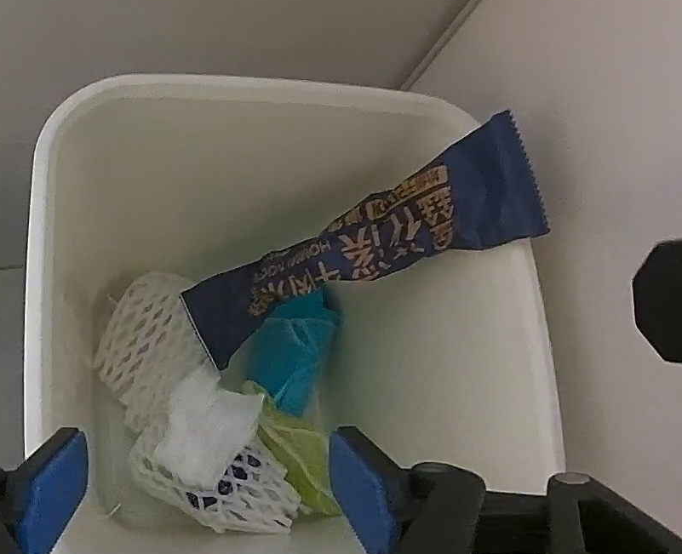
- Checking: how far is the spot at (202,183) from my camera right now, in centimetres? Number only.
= 29.4
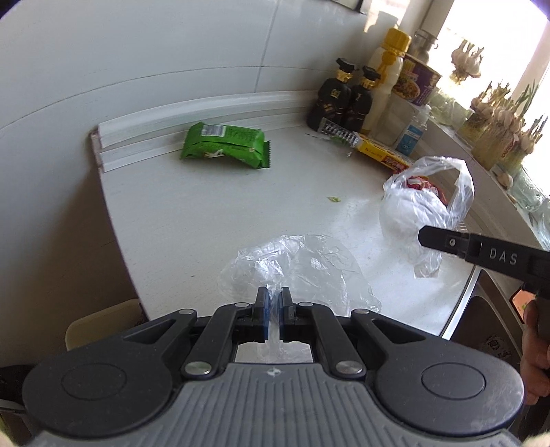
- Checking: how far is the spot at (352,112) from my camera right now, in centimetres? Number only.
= 40.4
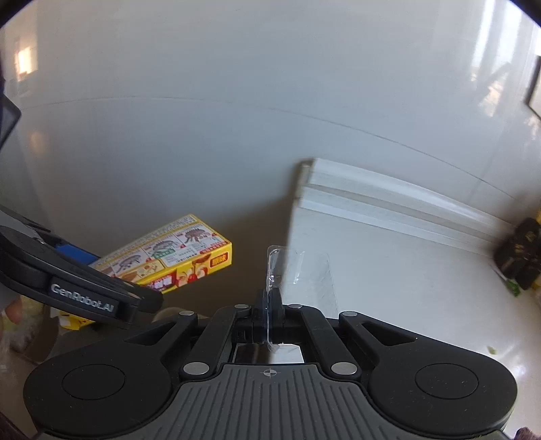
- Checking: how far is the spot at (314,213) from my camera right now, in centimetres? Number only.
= 32.6
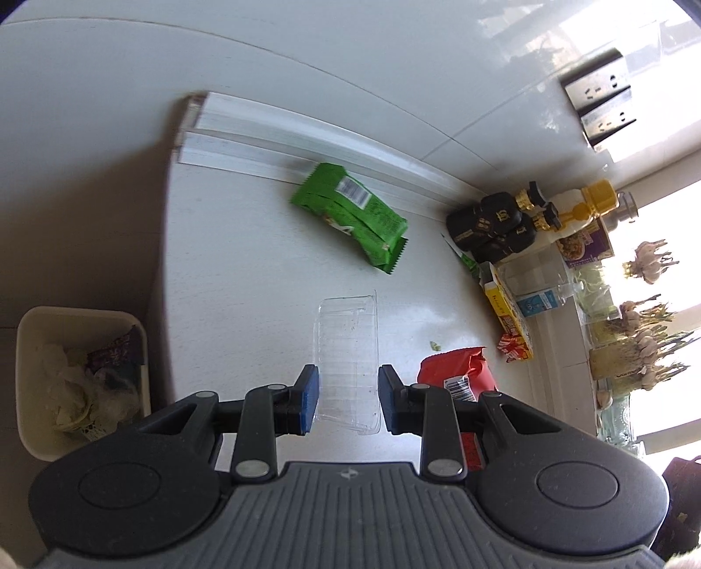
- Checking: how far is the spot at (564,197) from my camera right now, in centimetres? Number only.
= 38.6
